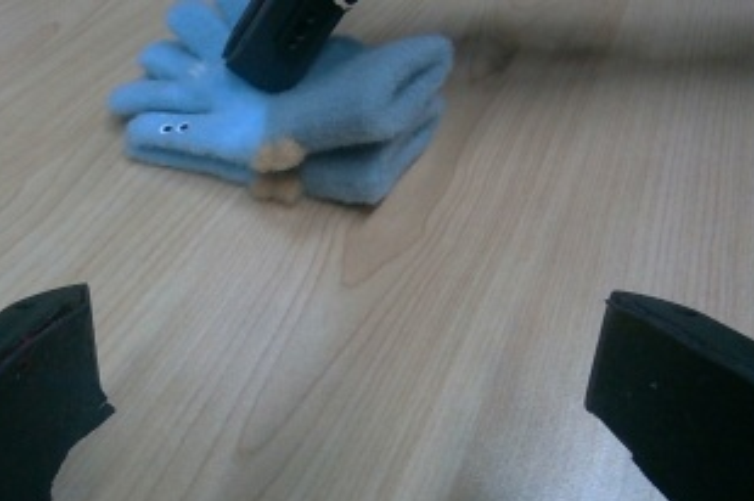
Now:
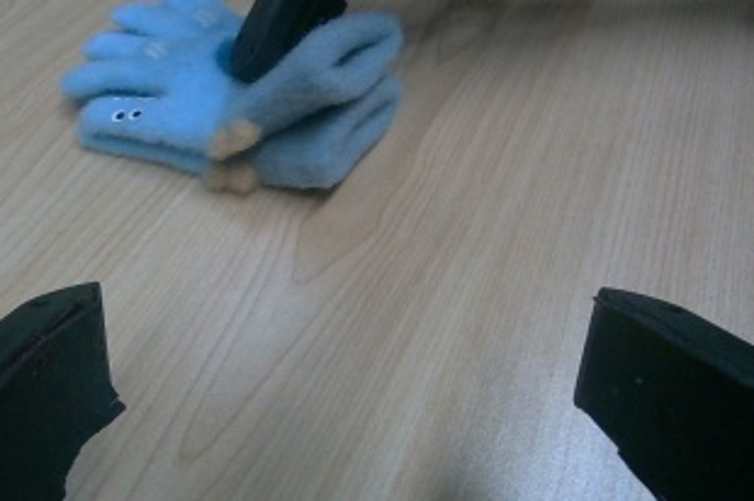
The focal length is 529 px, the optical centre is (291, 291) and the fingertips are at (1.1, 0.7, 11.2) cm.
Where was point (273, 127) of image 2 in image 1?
[321, 139]
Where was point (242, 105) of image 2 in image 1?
[288, 123]
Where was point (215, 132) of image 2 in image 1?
[261, 146]
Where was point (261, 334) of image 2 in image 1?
[313, 334]
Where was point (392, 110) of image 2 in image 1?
[433, 126]
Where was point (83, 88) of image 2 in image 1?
[129, 106]
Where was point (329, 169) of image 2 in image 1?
[376, 186]
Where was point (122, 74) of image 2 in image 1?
[167, 93]
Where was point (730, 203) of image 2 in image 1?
out of view
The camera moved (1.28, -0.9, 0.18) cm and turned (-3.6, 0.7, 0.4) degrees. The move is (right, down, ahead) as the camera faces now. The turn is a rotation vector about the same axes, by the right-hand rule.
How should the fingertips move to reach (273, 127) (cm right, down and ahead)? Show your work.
Same point in image 1: (321, 139)
Lens distortion: small
With the camera's turn undone = (321, 139) rotated by (3.6, -0.7, -0.4) degrees = (314, 102)
Shift in x = 314 − 273 = 41 px
Pixels from centre = 314 − 291 = 23 px
Depth = (focal length × move right − pixels from centre × move ahead) / shift = (529 × 1.28 − 23 × 0.18) / 41 = (677.12 − 4.14) / 41 = 672.98 / 41 = 16.4 cm
Right of the camera = (x − centre x) × depth / focal length = (273 − 291) × 16.4 / 529 = -0.6 cm
Down from the camera = (y − centre y) × depth / focal length = (127 − 291) × 16.4 / 529 = -5.1 cm
Offset = (right, down, depth) − fingertips = (-0.6, -5.1, 16.4) − (1.1, 0.7, 11.2) = (-1.7, -5.8, 5.2) cm
Would the fingertips close on that exact spot? no
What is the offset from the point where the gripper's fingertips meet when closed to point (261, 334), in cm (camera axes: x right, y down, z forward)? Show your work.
Same point in image 1: (313, 334)
Lens distortion: small
With the camera's turn undone = (313, 334) rotated by (3.6, -0.7, -0.4) degrees = (307, 301)
Shift in x = 307 − 261 = 46 px
Pixels from centre = 307 − 291 = 16 px
Depth = (focal length × move right − pixels from centre × move ahead) / shift = (529 × 1.28 − 16 × 0.18) / 46 = (677.12 − 2.88) / 46 = 674.24 / 46 = 14.7 cm
Right of the camera = (x − centre x) × depth / focal length = (261 − 291) × 14.7 / 529 = -0.8 cm
Down from the camera = (y − centre y) × depth / focal length = (334 − 291) × 14.7 / 529 = 1.2 cm
Offset = (right, down, depth) − fingertips = (-0.8, 1.2, 14.7) − (1.1, 0.7, 11.2) = (-1.9, 0.5, 3.5) cm
Would the fingertips close on that exact spot? no
